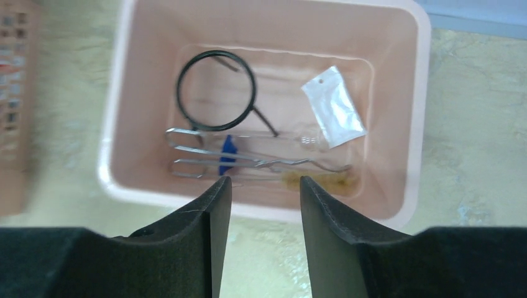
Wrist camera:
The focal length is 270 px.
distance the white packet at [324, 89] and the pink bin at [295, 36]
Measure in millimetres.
~86mm
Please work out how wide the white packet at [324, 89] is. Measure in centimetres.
~5.4cm
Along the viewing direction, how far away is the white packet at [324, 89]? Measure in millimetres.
~369mm
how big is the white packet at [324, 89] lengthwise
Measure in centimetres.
~9.7cm
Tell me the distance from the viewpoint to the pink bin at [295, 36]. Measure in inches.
~12.4in
